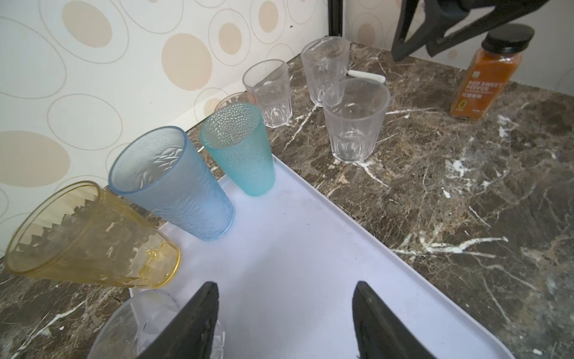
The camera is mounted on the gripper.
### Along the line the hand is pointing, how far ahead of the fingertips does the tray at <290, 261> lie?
12.2 cm.

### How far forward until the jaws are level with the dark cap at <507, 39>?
21.2 cm.

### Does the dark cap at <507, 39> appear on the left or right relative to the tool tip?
Right.

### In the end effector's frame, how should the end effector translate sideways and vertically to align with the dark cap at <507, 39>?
Right by 26.1 cm; up by 11.9 cm.

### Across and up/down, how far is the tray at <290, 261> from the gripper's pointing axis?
Right by 0.9 cm; down by 11.1 cm.

